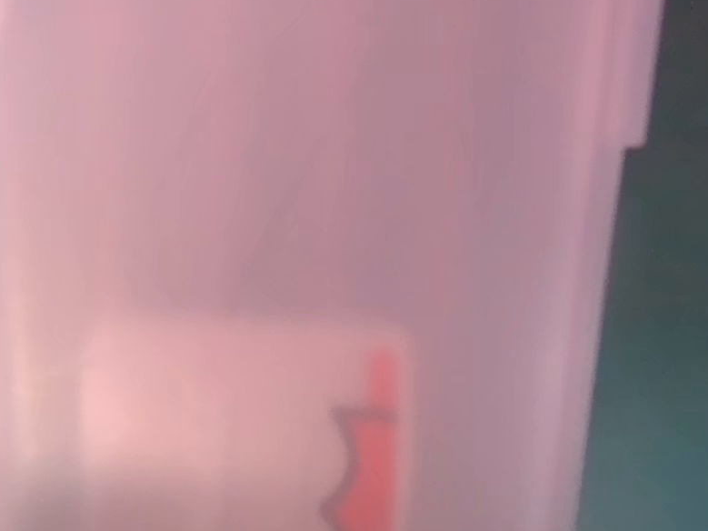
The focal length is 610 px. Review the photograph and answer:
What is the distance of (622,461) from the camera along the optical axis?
0.527ft

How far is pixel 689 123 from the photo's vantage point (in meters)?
0.159

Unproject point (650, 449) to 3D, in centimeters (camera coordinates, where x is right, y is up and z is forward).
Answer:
(6.9, -4.2, 16.2)

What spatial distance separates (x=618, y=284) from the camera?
0.157 m

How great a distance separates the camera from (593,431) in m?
0.158

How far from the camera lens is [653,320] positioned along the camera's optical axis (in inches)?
6.30

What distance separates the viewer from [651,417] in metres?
0.162

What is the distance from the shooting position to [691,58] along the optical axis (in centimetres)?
15.8

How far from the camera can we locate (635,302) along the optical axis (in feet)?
0.520

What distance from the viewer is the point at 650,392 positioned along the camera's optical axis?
161mm
